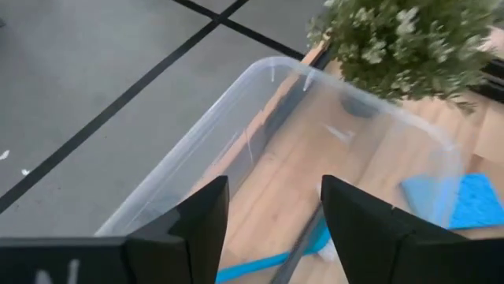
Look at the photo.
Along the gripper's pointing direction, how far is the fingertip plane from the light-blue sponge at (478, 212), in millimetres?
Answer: The forward distance from the fingertips along the gripper's pointing direction to the light-blue sponge at (478, 212) is 164 millimetres.
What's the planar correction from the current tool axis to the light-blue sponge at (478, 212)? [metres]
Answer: To center the light-blue sponge at (478, 212) on the tool axis, the gripper moves 0.26 metres to the right and 0.13 metres down.
